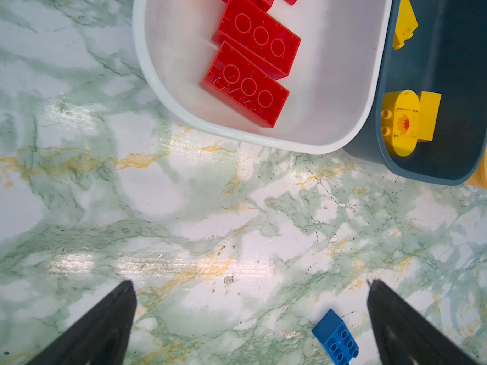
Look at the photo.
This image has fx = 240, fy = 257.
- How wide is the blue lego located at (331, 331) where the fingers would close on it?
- About 0.031 m.
